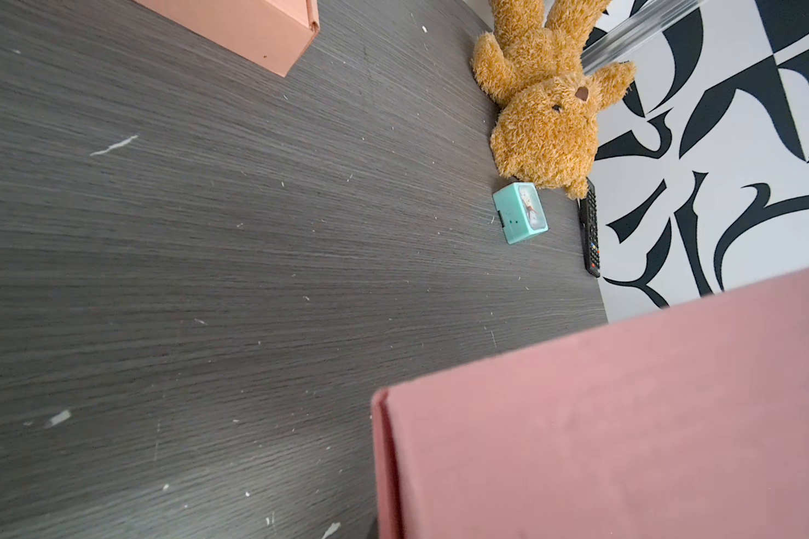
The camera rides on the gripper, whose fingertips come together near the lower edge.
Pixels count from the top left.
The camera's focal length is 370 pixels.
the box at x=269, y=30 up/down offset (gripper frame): up 131 mm
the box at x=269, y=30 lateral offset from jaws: left 83 mm
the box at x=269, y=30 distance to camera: 222 mm
